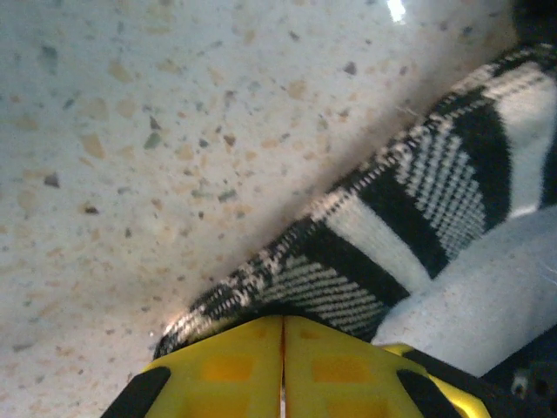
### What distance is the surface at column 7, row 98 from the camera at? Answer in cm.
4.4

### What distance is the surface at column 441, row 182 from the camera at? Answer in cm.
9.0

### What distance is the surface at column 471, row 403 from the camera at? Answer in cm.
10.4

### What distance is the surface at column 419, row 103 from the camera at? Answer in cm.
7.9

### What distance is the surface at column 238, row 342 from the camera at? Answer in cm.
7.3

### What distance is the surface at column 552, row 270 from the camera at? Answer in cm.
27.2

